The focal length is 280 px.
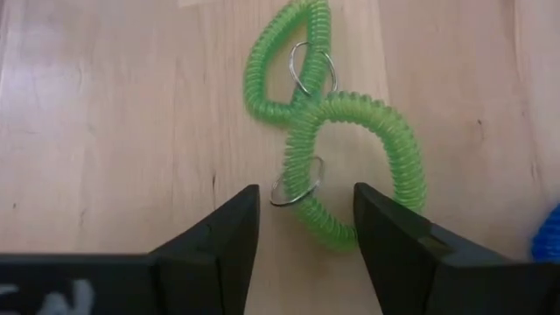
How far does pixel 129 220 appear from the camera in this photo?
0.115 metres

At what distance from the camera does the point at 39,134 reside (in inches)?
5.01

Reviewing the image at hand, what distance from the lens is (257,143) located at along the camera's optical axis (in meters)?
0.105

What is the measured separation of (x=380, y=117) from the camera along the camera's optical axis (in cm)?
8.6

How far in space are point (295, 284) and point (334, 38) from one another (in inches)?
3.50

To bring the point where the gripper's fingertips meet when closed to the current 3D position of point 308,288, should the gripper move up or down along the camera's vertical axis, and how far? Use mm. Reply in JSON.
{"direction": "down", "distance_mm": 26}

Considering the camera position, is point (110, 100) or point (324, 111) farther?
point (110, 100)

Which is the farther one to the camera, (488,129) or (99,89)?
(99,89)

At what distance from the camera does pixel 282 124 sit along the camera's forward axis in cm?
10.4

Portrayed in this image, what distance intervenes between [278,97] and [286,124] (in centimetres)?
1.1

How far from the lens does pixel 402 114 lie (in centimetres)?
9.6

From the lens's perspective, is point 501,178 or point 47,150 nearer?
point 501,178

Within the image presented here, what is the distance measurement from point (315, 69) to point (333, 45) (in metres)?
0.013

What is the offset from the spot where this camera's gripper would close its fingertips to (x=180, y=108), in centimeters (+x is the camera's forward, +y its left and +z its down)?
(0.8, 5.1, -3.8)

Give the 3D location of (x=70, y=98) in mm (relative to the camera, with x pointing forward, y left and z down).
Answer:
(127, 94, -26)

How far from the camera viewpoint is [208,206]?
107mm

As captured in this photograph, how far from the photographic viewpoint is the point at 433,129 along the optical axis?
0.307 feet

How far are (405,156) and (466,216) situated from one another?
0.094 feet

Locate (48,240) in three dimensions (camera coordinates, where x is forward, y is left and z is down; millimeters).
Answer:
(120, 98, 36)

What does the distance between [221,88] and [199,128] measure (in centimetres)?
1.8

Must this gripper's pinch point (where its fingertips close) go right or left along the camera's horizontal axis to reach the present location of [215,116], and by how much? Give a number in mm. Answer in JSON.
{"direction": "left", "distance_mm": 35}

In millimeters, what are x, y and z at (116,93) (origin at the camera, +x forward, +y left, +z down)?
(124, 71, -28)

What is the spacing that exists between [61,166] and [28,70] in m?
0.052

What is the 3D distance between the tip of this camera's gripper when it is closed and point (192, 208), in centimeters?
4.4

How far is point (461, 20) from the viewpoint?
0.325 feet
